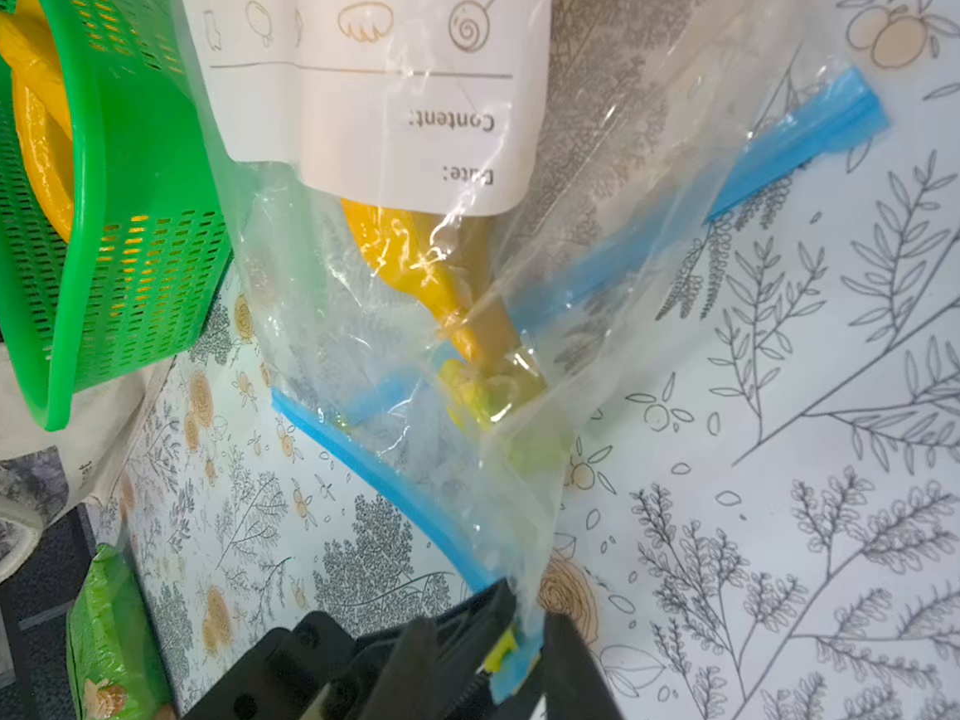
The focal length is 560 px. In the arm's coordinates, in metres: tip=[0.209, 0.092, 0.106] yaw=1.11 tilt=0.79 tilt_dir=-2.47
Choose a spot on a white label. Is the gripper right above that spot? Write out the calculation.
White label: at (370, 60)
Going straight down, the gripper lands at: (706, 472)
Error right in the image ≈ -0.054 m
Error up in the image ≈ 0.103 m
Image right, in the arm's axes = (cos(yaw), sin(yaw)) = (cos(1.11), sin(1.11)) = (0.445, 0.896)
Image up, in the arm's axes = (-sin(yaw), cos(yaw)) = (-0.896, 0.445)
Move = error right × image right + error up × image up = -0.054 × (0.445, 0.896) + 0.103 × (-0.896, 0.445) = (-0.116, -0.003) m
Target = tip + move = (0.209, 0.092) + (-0.116, -0.003) = (0.093, 0.089) m
Distance to move = √((-0.116)² + (-0.003)²) = 0.116 m
Lined up (within 0.02 m)? 0.116 ≥ 0.02, so no
